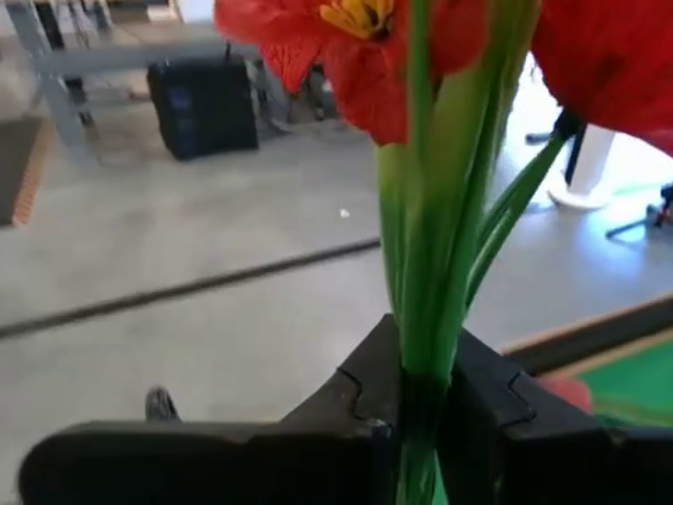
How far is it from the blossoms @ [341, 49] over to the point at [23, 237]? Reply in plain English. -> The actual distance between the blossoms @ [341, 49] and the point at [23, 237] is close to 2.37 m.
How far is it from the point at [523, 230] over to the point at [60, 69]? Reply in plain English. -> The actual distance between the point at [523, 230] and the point at [60, 69] is close to 2.43 m.
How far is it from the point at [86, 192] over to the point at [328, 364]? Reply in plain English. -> The actual distance between the point at [86, 192] and the point at [328, 364] is close to 1.63 m.
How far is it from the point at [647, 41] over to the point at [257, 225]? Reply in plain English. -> The actual distance between the point at [647, 41] and the point at [257, 225] is close to 2.04 m.
